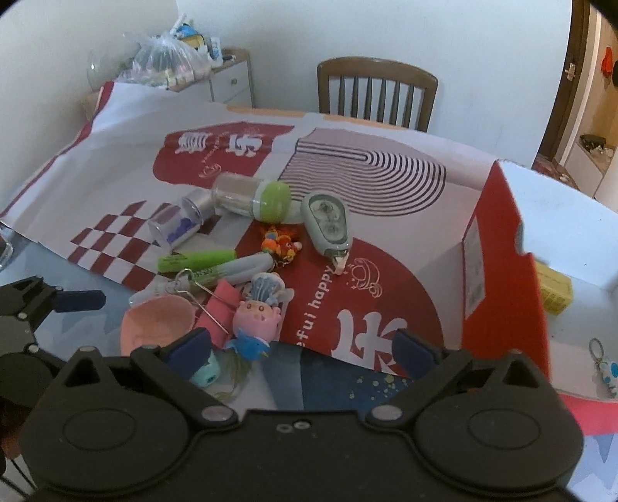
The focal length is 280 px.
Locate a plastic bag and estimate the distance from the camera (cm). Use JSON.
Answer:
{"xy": [165, 58], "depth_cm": 64.4}

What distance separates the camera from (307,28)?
82.9cm

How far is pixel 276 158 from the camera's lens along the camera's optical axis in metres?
0.392

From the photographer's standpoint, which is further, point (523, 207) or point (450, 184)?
point (450, 184)

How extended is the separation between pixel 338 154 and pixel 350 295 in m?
0.228

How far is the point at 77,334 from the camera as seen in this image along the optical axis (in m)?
0.224

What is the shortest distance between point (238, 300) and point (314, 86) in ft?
3.598

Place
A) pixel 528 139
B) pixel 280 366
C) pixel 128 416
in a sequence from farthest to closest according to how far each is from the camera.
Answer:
pixel 528 139, pixel 280 366, pixel 128 416

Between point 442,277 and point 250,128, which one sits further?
point 250,128

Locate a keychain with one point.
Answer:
(604, 367)

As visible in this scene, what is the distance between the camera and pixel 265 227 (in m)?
0.306

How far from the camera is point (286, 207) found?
29.7 centimetres

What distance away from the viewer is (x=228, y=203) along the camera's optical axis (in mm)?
297

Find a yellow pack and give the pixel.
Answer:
(552, 289)

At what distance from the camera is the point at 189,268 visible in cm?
25.8

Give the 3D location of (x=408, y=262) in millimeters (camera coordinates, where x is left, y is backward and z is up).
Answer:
(-104, -271, 2)

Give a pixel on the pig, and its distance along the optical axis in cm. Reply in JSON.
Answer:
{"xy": [257, 314], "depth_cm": 21.0}

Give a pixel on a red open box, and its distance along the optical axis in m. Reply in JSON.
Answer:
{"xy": [498, 270], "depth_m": 0.178}

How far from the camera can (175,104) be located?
0.596 m

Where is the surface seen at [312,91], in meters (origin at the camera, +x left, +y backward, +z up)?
(-0.041, -1.037, 0.715)

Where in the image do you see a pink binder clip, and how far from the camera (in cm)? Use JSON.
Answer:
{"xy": [220, 309], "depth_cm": 22.4}

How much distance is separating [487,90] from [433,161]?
840 millimetres

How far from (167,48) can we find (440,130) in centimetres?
105.3
